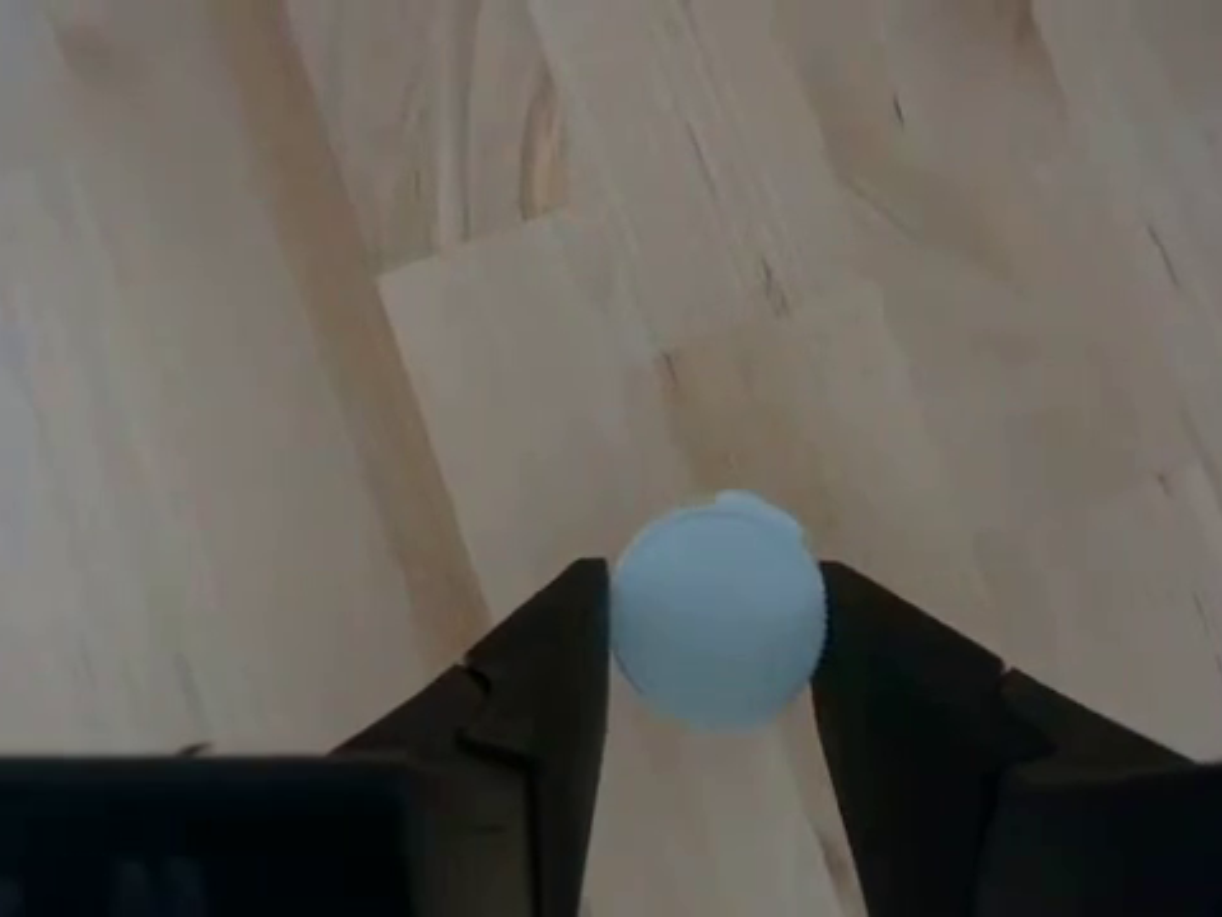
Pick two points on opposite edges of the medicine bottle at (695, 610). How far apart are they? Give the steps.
True size ≈ 2.5 cm
Endpoints: (609, 610), (826, 610)
Size in pixels = 826 − 609 = 217 px
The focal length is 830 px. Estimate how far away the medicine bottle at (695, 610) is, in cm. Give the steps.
Distance = focal length × true size / size in pixels = 830 × 2.5 / 217 = 9.6 cm
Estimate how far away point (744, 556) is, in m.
0.092
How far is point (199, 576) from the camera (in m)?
0.170
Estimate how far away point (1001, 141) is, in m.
0.168
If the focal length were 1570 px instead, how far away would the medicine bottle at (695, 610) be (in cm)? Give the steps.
Distance = focal length × true size / size in pixels = 1570 × 2.5 / 217 = 18.1 cm
